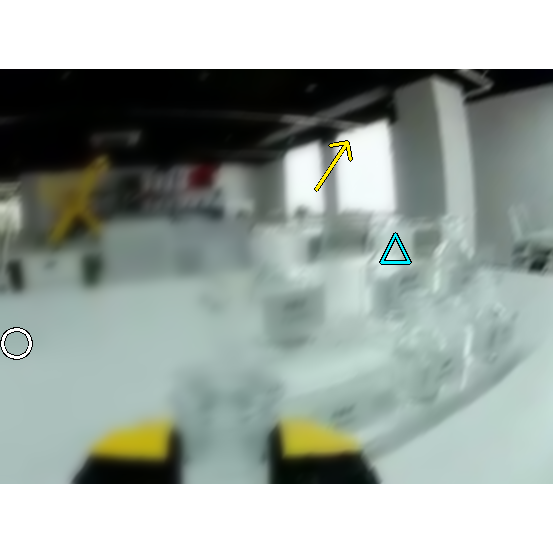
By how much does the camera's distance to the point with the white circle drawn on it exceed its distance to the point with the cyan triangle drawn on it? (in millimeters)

95 mm

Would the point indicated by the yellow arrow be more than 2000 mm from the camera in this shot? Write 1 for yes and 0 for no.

1

